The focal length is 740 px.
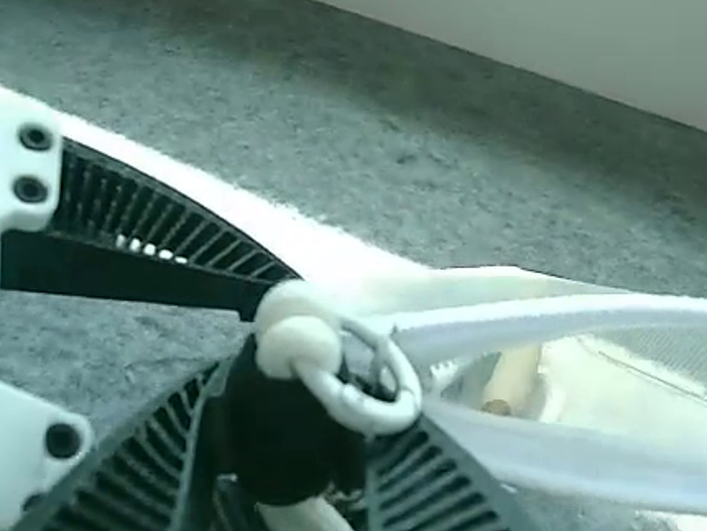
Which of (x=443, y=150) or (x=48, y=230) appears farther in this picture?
(x=443, y=150)

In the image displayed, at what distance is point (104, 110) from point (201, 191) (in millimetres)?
91

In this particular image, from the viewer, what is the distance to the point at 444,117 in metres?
0.47

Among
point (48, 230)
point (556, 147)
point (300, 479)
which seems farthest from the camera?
point (556, 147)

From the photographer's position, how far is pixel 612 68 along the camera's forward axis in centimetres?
48.7

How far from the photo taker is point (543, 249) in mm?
394

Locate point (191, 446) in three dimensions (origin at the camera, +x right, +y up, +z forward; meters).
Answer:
(-0.022, -0.024, 0.100)

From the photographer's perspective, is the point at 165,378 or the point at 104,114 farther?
the point at 104,114

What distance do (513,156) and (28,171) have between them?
35.8cm

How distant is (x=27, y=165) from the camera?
12.6 centimetres

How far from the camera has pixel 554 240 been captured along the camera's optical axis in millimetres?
399

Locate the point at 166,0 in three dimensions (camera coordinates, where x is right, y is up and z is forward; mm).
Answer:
(-134, 190, 524)

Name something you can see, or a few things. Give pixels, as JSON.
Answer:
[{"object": "white knotted cord", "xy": [296, 334]}, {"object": "metal ring", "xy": [375, 377]}]

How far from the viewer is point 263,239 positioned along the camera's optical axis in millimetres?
373

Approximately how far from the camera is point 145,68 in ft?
1.52

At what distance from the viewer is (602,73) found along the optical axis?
49.2 centimetres

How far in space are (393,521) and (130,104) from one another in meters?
0.40

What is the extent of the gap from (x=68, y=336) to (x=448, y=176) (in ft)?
0.73
